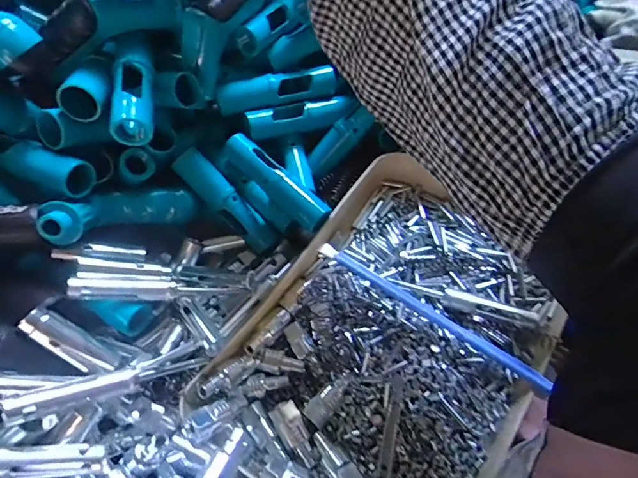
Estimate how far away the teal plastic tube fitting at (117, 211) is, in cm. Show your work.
Edges: (36, 226), (198, 204)
Real size ≈ 14.2 cm
Size in the image = √((198 - 36)² + (226 - 204)²) = 163 px
Focal length ≈ 410 px
Distance = focal length · real size / size in the image = 410 · 14.2 / 163 = 35.7 cm
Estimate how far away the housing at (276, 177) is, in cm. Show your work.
Edges: (227, 140), (323, 223)
Real size ≈ 12.0 cm
Size in the image = √((323 - 227)² + (223 - 140)²) = 127 px
Distance = focal length · real size / size in the image = 410 · 12.0 / 127 = 38.7 cm
